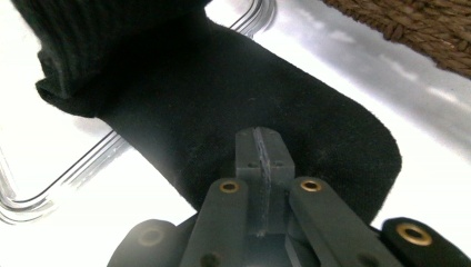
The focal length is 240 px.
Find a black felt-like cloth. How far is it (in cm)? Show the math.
Position in the image: (190, 85)
Edge pixels: (182, 192), (267, 50)
Apparent span = sqrt((267 - 182)^2 + (192 - 50)^2) = 165 px
Physical span: about 7.3 cm
Distance = focal length * physical span / apparent span = 240 * 7.3 / 165 = 10.6 cm
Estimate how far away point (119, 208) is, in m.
0.119
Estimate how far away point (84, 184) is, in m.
0.127
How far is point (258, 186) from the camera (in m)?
0.064
